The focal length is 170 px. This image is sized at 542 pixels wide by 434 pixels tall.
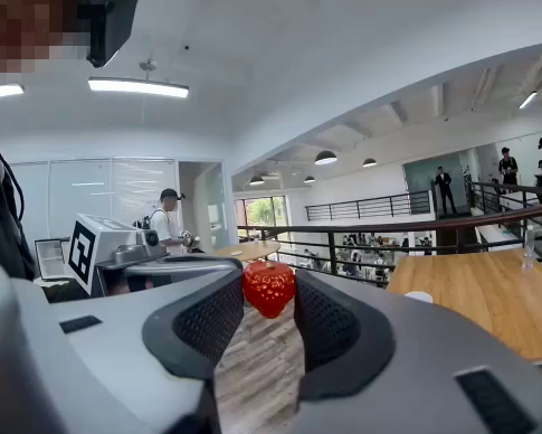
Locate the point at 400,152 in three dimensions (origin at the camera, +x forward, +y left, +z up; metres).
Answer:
(5.103, -4.884, 2.249)

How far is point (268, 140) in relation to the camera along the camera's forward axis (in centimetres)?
238.5

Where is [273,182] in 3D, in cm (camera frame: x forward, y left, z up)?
(667.2, -9.1, 136.4)

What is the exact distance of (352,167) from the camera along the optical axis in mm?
6673

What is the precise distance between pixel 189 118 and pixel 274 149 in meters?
1.977

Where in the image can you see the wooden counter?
(505, 307)

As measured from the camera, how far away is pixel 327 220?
27.417 ft

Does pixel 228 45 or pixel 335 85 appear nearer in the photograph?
pixel 335 85

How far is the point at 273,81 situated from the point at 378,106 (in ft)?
5.510

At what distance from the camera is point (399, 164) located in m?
5.345

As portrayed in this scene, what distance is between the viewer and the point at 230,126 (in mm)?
3208

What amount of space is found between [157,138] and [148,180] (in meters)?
0.806

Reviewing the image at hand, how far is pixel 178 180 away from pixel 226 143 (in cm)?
126.0

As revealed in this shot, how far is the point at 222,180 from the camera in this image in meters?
3.258

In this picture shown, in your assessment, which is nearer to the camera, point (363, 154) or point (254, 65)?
point (254, 65)

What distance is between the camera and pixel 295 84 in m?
1.824

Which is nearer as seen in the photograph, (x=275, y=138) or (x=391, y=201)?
(x=275, y=138)

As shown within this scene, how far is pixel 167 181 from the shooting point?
2.617 m

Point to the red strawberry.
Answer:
(269,289)
